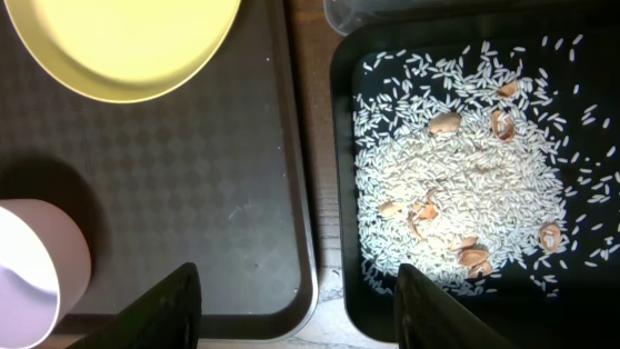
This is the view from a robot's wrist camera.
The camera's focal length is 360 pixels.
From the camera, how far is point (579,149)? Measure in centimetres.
roughly 22.0 cm
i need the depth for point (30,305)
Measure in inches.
roughly 11.8 in
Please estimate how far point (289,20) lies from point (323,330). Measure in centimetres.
roughly 22.3 cm
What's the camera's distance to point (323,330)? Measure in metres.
roughly 0.274 m
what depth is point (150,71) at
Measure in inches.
roughly 9.9 in
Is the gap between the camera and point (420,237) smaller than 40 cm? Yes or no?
yes
